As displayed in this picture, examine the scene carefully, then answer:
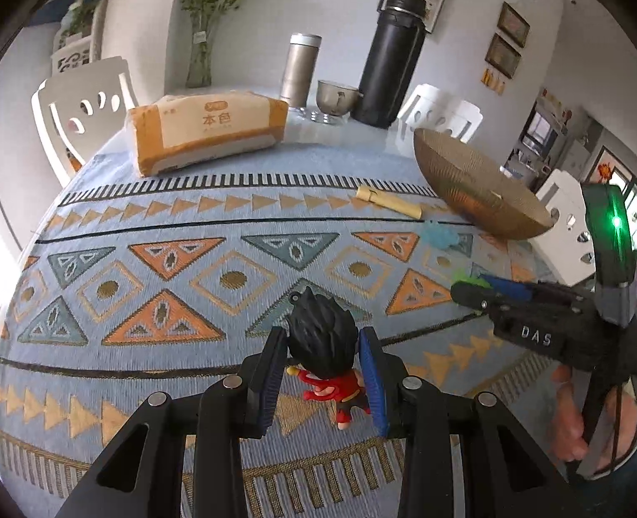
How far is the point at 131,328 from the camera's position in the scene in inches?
5.01

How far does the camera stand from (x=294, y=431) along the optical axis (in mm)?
113

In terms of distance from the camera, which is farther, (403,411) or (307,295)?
(307,295)

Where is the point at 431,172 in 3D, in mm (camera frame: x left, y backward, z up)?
(-146, -297, 114)

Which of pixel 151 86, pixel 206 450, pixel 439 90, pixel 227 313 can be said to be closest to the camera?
pixel 206 450

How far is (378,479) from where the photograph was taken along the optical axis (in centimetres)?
9.8

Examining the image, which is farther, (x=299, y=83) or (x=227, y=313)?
(x=299, y=83)

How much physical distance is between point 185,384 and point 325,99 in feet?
2.017

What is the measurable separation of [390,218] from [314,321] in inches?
7.60

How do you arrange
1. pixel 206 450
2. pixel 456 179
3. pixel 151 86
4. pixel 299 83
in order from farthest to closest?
pixel 151 86
pixel 299 83
pixel 456 179
pixel 206 450

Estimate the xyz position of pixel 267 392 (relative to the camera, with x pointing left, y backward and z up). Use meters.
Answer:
(0.017, -0.073, -0.042)

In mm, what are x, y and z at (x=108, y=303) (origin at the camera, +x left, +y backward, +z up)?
(147, -132, -29)

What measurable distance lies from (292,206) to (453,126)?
0.750m

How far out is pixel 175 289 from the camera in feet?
0.512

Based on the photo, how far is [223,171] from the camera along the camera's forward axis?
0.271 m

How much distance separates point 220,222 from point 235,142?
0.432ft

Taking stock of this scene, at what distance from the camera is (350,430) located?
0.118m

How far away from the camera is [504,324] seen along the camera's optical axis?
11.6cm

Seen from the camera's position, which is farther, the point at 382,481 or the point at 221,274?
the point at 221,274

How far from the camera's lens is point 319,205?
0.851 feet

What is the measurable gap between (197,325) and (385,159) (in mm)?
387

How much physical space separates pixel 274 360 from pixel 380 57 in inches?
25.31

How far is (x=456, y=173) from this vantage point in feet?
0.831
